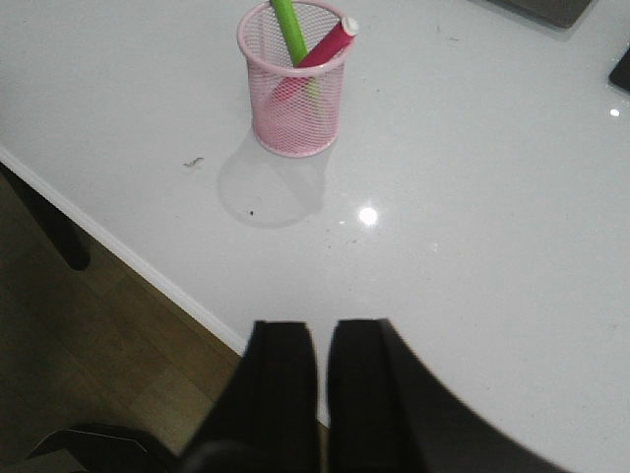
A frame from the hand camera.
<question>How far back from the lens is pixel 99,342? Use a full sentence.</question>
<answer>The image puts pixel 99,342 at a depth of 1.157 m.</answer>
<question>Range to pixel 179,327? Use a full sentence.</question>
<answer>The scene depth at pixel 179,327 is 1.181 m.</answer>
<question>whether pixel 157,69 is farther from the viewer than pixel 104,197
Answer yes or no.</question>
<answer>yes</answer>
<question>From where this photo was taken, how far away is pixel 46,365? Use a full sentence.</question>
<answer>The distance from the camera to pixel 46,365 is 1.127 m.</answer>
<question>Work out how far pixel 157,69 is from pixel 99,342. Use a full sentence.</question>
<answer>Pixel 99,342 lies at a distance from pixel 157,69 of about 0.867 m.</answer>
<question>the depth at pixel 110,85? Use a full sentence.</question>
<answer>Judging by eye, pixel 110,85 is 0.479 m from the camera.</answer>
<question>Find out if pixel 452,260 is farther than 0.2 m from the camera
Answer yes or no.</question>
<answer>yes</answer>
